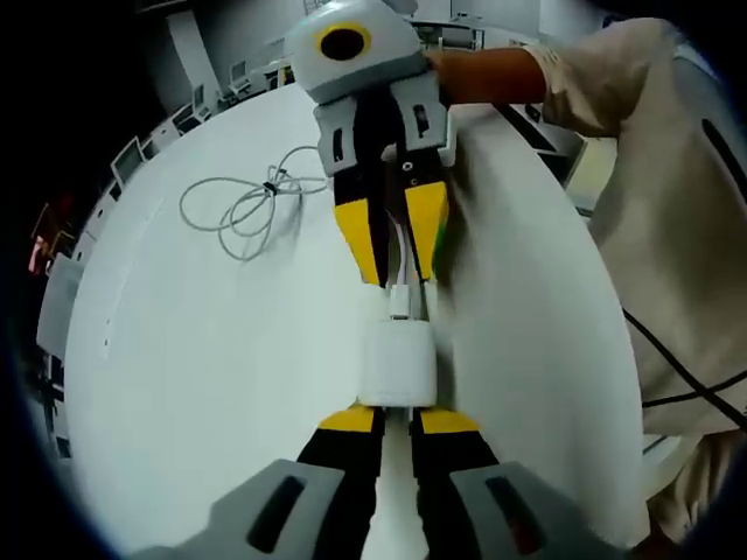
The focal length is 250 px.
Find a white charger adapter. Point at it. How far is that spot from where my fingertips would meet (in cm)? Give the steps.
Where the fingertips would meet: pixel (387, 383), depth ≈ 12.4 cm
White charger adapter: pixel (398, 349), depth ≈ 10.4 cm
Forward = object depth - fingertip depth = 10.4 - 12.4 = -2.0 cm
Right of the fingertips ≈ 0.5 cm
Down from the fingertips ≈ -2.4 cm
Total distance = √(forward² + right² + down²) = √((-2.0)² + 0.5² + (-2.4)²) = 3.2 cm
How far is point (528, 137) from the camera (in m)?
0.401
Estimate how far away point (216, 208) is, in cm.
23.0
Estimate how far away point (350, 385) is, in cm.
13.7
